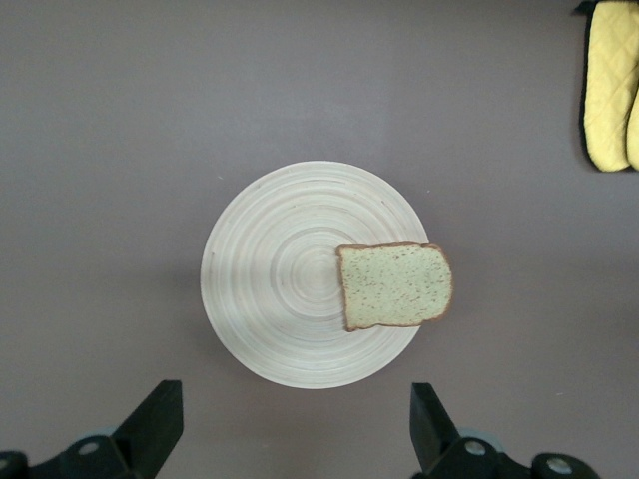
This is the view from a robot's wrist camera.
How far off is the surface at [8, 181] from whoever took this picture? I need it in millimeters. 475 mm
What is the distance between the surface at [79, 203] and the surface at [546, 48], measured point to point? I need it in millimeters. 649 mm
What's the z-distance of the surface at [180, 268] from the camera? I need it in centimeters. 51.4 cm
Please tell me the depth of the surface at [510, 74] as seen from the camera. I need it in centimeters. 51.9 cm
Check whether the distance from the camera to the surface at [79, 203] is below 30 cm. no
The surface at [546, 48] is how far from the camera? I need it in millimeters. 519 mm
